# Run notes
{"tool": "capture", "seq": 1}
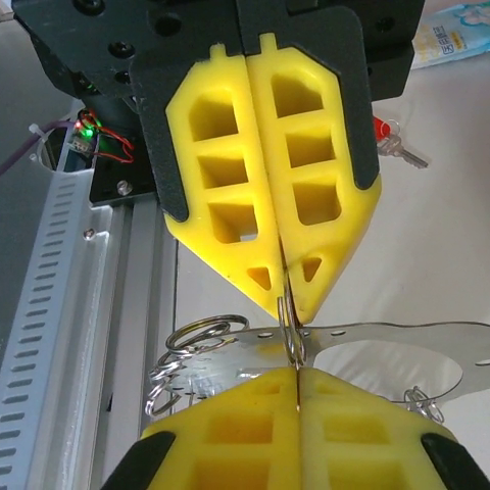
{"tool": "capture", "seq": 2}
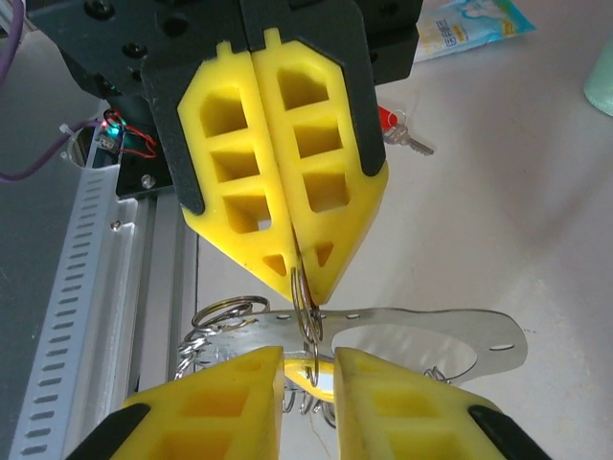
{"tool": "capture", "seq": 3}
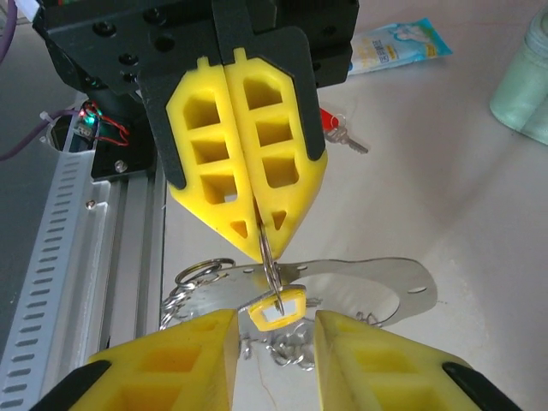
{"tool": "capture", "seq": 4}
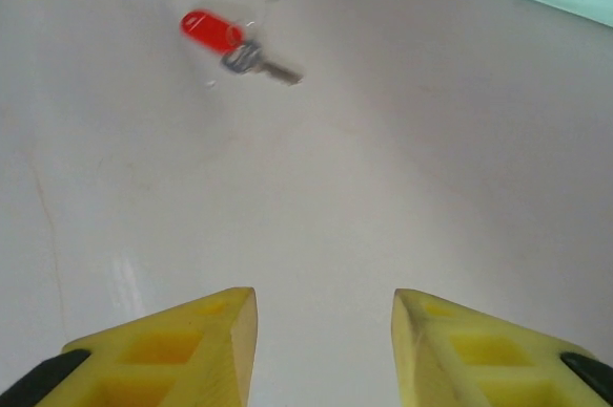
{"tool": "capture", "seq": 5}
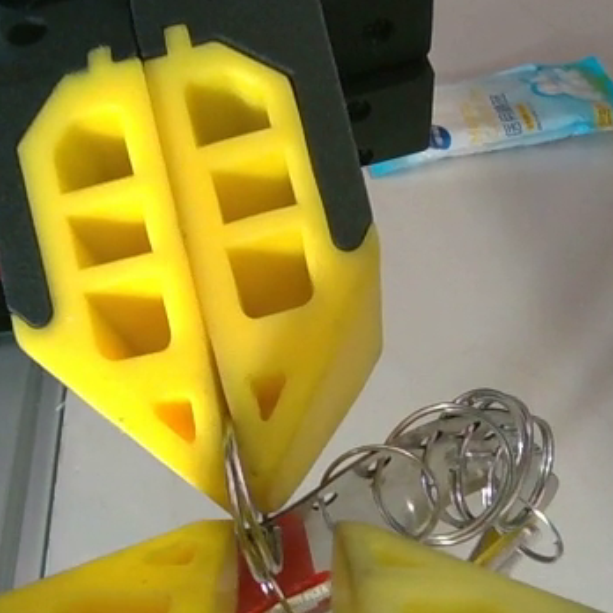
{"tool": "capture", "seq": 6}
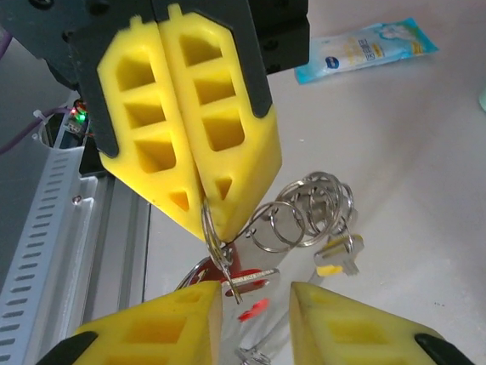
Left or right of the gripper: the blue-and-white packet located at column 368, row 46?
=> right
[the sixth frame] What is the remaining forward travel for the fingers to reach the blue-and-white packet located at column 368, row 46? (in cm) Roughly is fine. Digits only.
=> 39
